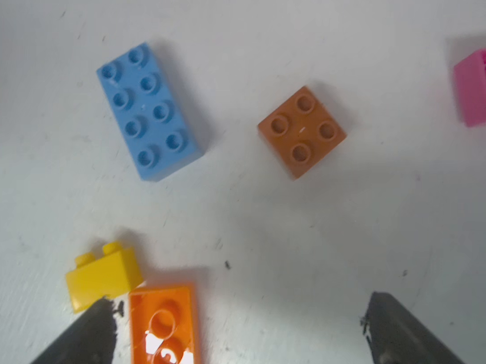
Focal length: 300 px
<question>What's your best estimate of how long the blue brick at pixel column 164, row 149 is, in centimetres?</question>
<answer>Around 6.6 centimetres, longest side.</answer>
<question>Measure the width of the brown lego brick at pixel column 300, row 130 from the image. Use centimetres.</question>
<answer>3.3 centimetres</answer>
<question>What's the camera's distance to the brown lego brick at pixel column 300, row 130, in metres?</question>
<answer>It's about 0.147 metres away.</answer>
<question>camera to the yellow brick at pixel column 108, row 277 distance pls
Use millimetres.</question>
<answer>The depth is 149 millimetres.</answer>
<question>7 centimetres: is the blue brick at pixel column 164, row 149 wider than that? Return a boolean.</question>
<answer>false</answer>
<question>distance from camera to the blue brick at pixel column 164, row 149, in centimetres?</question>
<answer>Roughly 15.2 centimetres.</answer>
